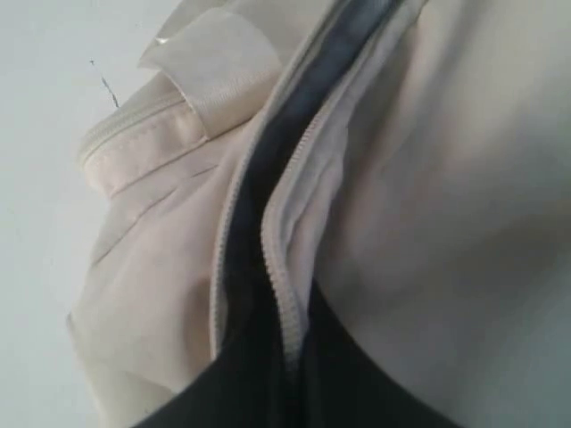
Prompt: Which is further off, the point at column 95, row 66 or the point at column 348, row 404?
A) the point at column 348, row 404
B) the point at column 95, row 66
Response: B

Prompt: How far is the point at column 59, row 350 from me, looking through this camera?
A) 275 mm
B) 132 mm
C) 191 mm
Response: A

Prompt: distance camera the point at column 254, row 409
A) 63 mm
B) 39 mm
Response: A

